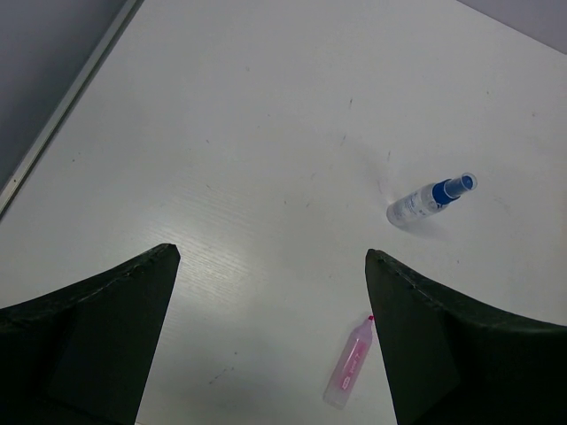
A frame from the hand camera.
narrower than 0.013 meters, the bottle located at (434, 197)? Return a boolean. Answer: false
